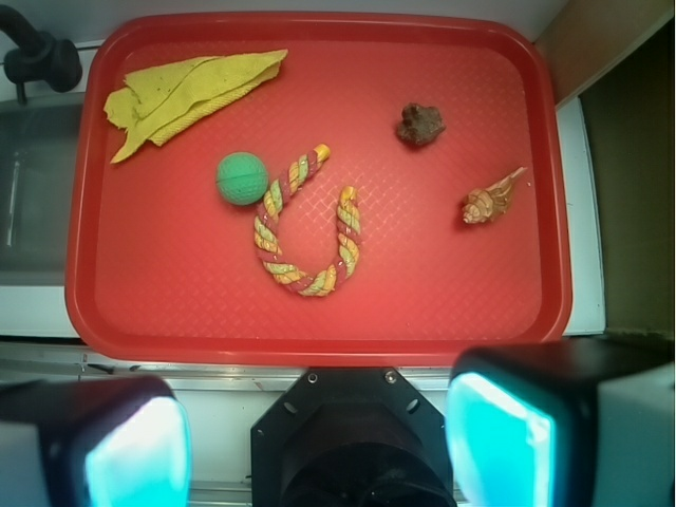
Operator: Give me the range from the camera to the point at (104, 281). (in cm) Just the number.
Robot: 27.7
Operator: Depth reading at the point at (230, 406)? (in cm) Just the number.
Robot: 27.3
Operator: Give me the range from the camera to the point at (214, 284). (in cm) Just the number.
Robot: 27.8
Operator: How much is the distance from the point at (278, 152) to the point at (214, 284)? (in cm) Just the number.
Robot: 12.0
